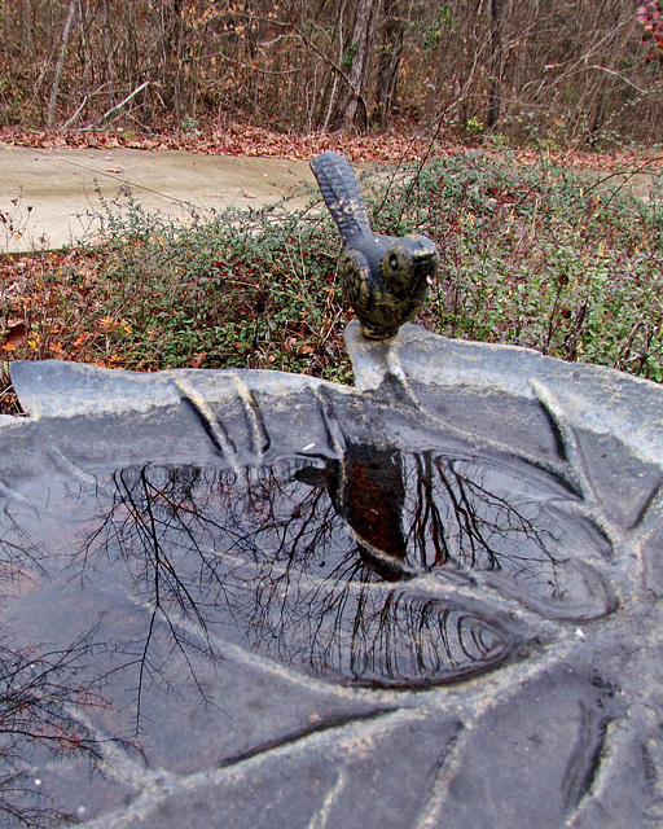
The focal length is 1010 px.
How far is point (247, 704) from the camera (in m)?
0.359
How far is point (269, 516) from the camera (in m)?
0.444
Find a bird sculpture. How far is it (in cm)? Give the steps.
Pixel: (374, 255)
Edges: (324, 153), (405, 321)
Size in the image = sqrt((405 - 324)^2 + (321 - 153)^2) = 187 px
Real size ≈ 9.5 cm
Distance = focal length * real size / size in the image = 1010 * 9.5 / 187 = 51.3 cm
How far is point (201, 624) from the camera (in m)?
0.385
